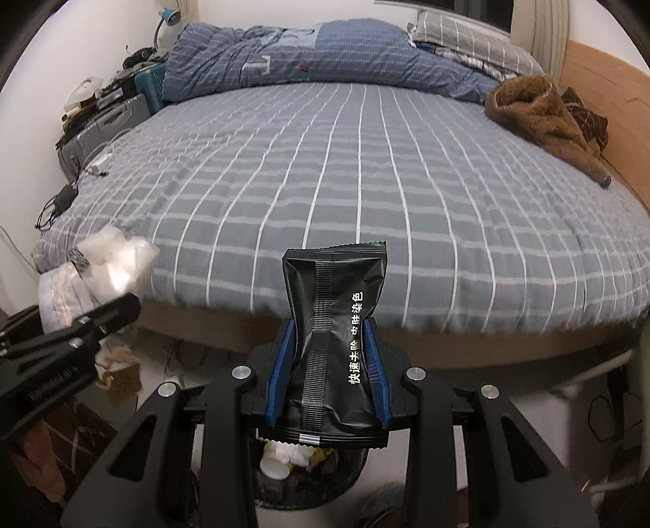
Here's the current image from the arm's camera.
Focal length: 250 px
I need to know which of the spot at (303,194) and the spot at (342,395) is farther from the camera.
The spot at (303,194).
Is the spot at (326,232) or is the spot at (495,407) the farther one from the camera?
The spot at (326,232).
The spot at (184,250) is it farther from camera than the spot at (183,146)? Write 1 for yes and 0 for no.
0
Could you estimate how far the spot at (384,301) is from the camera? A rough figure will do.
223 millimetres.
